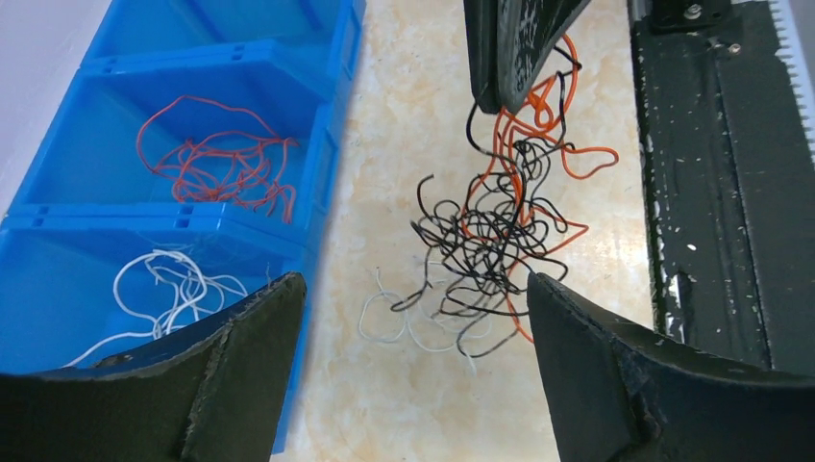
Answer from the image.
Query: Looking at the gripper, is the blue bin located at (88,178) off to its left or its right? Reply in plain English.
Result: To line up with the blue bin located at (88,178), the gripper must shift left.
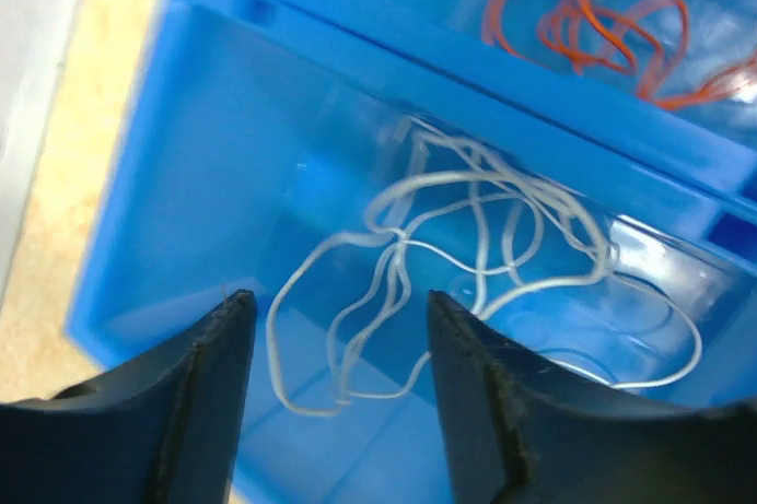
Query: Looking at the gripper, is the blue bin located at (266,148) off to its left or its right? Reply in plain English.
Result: To line up with the blue bin located at (266,148), the gripper must shift left.
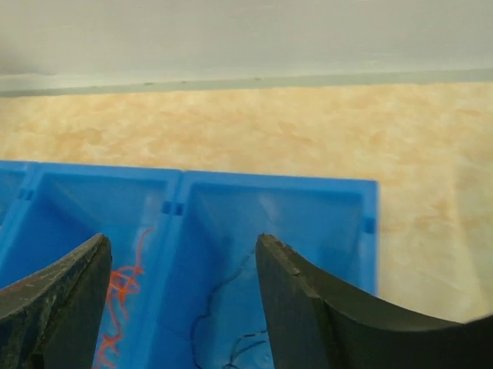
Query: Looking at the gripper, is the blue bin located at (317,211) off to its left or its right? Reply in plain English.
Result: To line up with the blue bin located at (317,211), the gripper must shift right.
